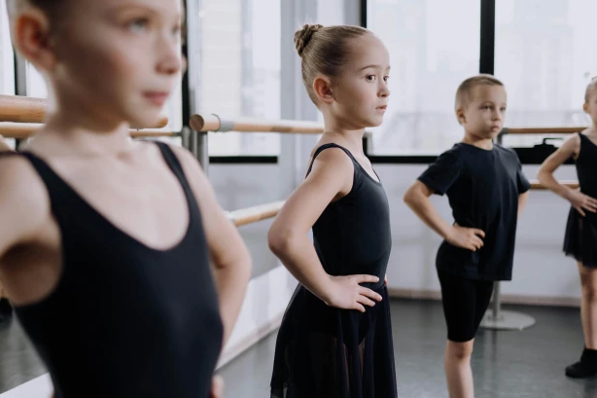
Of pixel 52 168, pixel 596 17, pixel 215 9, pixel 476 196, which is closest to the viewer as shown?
pixel 52 168

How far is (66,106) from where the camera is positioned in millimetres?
600

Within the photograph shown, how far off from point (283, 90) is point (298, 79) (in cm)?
11

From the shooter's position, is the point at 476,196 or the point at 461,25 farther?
the point at 461,25

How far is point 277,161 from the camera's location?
15.5ft

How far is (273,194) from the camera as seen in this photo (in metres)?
4.77

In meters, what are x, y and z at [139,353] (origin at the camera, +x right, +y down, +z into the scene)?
(-0.13, 0.13, 0.59)

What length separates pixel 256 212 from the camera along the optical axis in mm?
2708

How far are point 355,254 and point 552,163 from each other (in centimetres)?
207

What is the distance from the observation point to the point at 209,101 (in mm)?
5091

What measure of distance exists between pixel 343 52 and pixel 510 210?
979 mm

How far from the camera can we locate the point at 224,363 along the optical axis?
117 inches

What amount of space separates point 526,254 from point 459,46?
1.30 m

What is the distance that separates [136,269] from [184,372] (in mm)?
106

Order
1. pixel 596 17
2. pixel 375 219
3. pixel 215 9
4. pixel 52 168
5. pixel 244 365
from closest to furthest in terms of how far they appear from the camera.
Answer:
pixel 52 168
pixel 375 219
pixel 244 365
pixel 596 17
pixel 215 9

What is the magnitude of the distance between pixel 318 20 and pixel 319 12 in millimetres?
50

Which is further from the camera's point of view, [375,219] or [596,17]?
[596,17]

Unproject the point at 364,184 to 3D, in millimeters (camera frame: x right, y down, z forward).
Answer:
(121, -27, 1365)

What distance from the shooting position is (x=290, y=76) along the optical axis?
403 cm

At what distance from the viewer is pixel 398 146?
15.1ft

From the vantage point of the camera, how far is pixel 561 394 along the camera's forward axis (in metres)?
2.68

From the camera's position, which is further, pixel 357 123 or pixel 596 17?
pixel 596 17

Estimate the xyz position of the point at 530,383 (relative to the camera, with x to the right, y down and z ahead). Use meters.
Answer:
(0.88, 0.70, 2.80)
